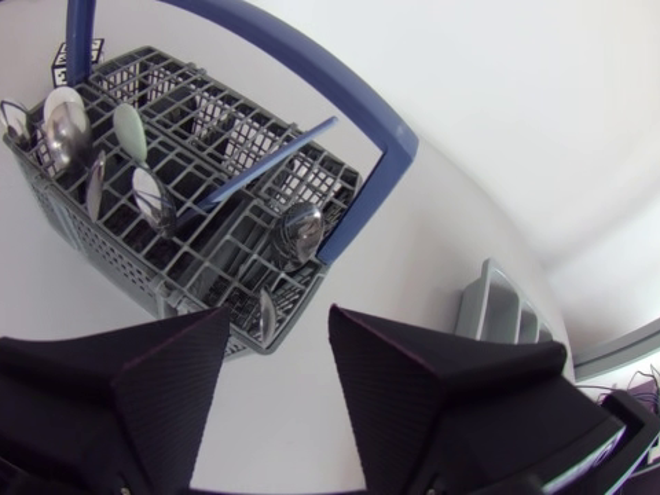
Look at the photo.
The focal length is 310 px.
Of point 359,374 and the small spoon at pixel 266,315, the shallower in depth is point 359,374.
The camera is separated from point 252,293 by 0.149 m.
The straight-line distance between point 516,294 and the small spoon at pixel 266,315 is 0.388 m.
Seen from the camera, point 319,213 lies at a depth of 0.154 m.
